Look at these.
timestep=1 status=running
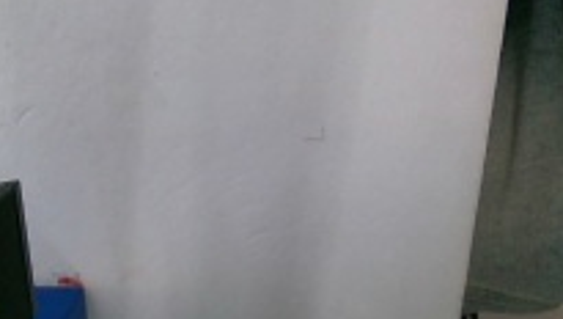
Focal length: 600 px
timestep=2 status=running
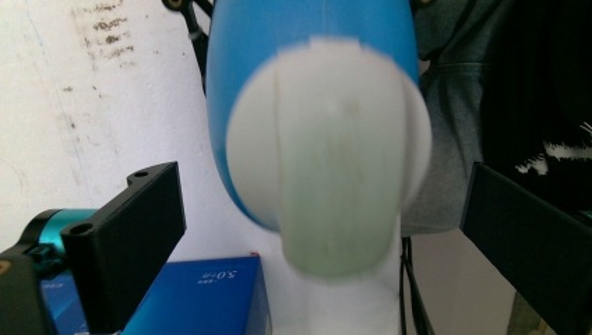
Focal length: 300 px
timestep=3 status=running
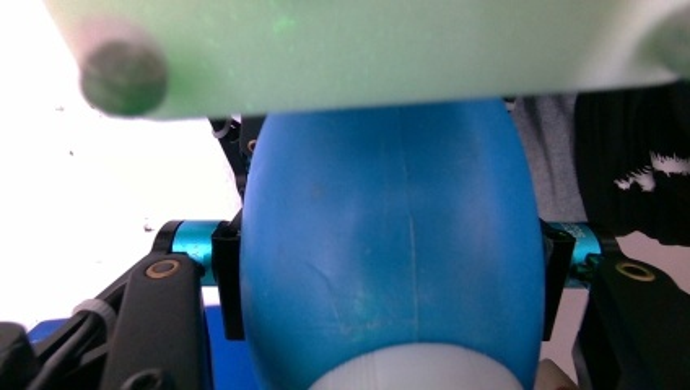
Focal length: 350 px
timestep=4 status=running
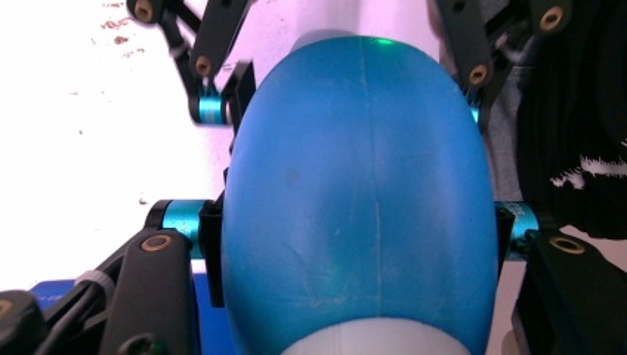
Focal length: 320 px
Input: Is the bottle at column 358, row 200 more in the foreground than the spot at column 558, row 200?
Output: Yes
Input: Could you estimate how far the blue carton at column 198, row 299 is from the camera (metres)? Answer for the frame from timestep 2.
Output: 0.256 m
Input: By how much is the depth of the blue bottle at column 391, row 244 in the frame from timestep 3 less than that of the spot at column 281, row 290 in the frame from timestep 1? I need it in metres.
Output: 0.159 m
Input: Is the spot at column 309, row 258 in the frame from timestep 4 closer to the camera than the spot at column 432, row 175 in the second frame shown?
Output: Yes
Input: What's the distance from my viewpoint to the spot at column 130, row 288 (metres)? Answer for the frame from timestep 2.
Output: 0.071 m
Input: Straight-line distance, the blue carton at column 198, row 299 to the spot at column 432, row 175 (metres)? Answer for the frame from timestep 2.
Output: 0.320 m
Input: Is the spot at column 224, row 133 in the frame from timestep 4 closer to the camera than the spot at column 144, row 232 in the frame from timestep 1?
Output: No
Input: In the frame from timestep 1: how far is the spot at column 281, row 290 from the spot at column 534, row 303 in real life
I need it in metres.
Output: 0.219 m
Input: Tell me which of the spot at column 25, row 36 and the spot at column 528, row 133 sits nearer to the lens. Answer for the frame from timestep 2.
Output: The spot at column 25, row 36
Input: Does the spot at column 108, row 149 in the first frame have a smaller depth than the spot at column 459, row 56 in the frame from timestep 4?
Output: No
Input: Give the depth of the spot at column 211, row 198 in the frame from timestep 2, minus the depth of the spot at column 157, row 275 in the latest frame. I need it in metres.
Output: 0.228 m
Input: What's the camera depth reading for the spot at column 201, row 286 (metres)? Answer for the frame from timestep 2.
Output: 0.272 m
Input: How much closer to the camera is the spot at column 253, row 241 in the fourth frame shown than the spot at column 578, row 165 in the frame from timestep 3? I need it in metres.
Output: 0.293 m
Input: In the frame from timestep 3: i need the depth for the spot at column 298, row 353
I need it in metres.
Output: 0.061 m
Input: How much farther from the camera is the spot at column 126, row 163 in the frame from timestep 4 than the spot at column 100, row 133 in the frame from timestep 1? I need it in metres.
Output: 0.076 m
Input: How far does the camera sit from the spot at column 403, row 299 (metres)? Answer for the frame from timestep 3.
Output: 0.060 m
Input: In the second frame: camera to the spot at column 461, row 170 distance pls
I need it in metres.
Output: 0.395 m
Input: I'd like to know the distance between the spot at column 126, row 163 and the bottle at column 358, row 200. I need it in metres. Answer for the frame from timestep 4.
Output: 0.275 m
